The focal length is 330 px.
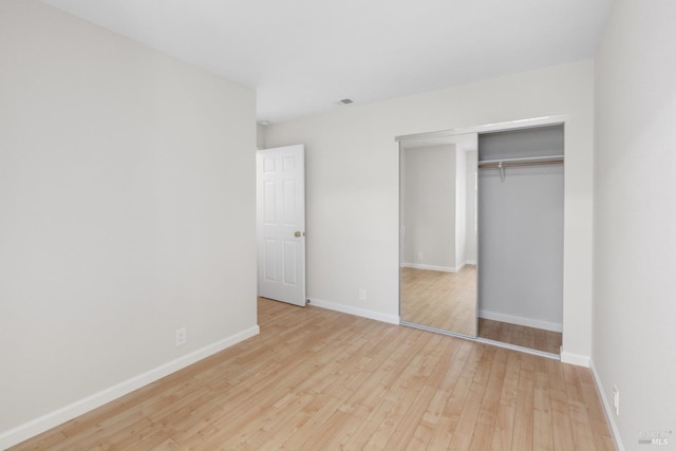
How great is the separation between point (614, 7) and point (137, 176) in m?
3.30

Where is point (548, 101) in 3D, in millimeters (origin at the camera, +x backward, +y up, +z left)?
(-2869, 1080, -1842)

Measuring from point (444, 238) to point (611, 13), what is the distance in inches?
85.5

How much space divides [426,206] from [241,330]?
7.69ft

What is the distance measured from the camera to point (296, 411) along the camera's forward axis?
219 cm

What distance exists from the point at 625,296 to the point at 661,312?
556 millimetres

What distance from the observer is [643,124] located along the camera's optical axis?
4.51 ft

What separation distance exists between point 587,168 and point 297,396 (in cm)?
293

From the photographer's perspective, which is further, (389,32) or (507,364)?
(507,364)

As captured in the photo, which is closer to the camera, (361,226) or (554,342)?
(554,342)

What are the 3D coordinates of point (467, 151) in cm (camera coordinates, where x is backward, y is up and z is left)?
(-332, 75, -131)

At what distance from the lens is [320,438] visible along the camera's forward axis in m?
1.93

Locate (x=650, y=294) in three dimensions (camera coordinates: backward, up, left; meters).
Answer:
(-1.31, -0.27, -1.25)

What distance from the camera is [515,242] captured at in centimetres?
363

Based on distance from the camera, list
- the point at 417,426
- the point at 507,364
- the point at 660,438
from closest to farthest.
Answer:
the point at 660,438 < the point at 417,426 < the point at 507,364

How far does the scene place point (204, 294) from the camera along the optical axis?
9.69 ft

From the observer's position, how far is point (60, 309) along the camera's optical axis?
206 cm

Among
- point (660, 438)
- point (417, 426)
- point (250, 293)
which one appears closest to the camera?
point (660, 438)

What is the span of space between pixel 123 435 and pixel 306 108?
350 cm

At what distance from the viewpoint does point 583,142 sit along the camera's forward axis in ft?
8.94

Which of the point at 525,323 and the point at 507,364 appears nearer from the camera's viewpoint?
the point at 507,364

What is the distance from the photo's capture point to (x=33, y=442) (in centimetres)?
190

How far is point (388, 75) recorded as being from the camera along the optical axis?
3.05m
